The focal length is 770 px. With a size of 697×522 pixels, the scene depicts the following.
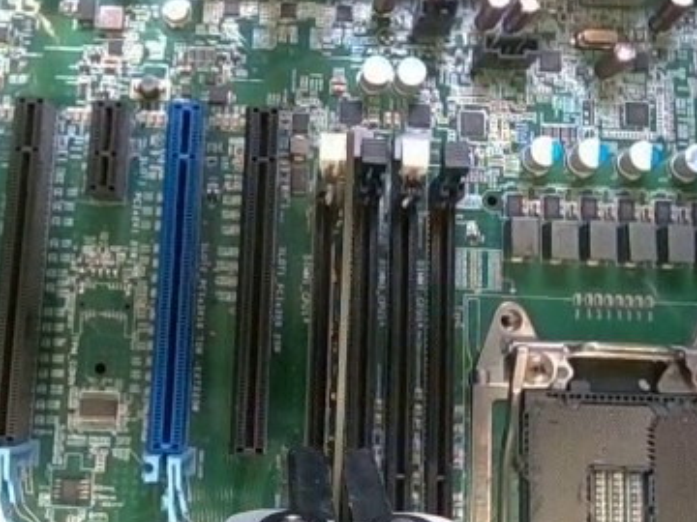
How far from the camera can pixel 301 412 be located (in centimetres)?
19.5

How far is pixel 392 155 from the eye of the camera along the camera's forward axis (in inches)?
8.05

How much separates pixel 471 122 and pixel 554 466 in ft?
0.303

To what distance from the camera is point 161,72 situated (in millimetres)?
204

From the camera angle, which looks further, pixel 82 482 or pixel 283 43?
pixel 283 43

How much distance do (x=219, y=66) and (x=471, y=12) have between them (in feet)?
0.234

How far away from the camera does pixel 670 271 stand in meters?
0.211

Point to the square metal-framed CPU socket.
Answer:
(620, 466)

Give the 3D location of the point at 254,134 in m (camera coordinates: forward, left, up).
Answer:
(0.194, 0.024, 0.033)

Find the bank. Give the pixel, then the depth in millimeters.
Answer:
[395,312], 199 millimeters

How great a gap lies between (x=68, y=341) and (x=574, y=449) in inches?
5.20

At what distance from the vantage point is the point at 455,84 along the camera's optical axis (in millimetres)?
212

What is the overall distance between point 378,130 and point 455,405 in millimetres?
75

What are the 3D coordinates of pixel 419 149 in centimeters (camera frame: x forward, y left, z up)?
(19.0, -1.7, 2.7)

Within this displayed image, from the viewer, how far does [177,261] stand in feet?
0.633

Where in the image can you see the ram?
(343, 312)

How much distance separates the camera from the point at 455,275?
20.3 centimetres

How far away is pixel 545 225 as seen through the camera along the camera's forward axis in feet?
0.676

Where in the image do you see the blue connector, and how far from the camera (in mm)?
[175,275], 192 mm
